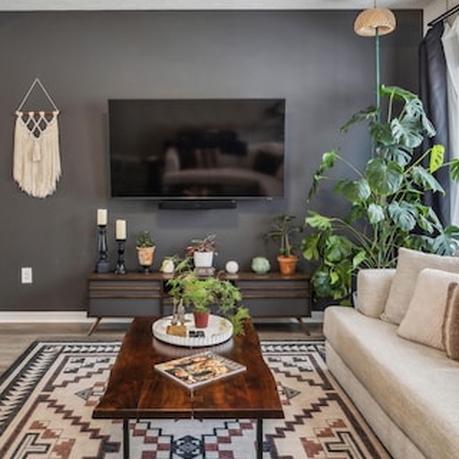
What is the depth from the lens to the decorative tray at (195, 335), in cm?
231.2
